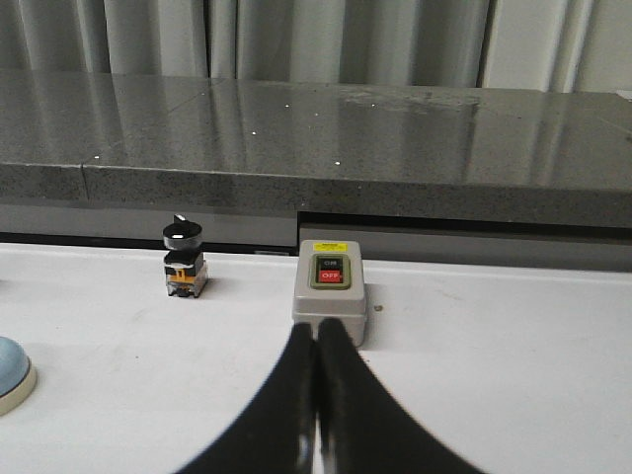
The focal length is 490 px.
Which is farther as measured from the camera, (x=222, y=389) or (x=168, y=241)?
(x=168, y=241)

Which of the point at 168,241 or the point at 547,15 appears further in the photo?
the point at 547,15

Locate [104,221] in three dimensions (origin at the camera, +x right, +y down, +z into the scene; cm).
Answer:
(-23.0, -0.4, 53.9)

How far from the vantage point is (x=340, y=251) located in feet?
1.479

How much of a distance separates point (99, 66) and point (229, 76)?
0.979 ft

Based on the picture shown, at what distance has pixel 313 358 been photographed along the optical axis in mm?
92

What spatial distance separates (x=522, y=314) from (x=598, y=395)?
0.104m

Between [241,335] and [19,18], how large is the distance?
1050 millimetres

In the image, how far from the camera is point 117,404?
34.3cm

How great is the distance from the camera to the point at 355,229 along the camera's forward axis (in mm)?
536

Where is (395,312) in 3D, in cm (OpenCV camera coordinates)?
(7.7, 8.1, 45.4)

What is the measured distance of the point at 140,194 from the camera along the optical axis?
0.514 metres

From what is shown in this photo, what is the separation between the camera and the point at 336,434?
0.072m

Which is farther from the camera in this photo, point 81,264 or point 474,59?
point 474,59

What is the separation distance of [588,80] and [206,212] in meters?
0.952

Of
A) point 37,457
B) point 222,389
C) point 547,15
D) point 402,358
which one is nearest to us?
point 37,457

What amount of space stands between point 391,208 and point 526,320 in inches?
6.50

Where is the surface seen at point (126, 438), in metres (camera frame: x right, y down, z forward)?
(-0.120, 0.138, 0.317)

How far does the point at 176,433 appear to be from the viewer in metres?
0.323

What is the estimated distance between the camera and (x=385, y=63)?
1127 millimetres

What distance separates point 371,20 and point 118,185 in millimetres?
794

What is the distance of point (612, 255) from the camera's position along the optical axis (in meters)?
0.531

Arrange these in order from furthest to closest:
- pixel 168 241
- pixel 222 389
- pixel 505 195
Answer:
pixel 505 195, pixel 168 241, pixel 222 389
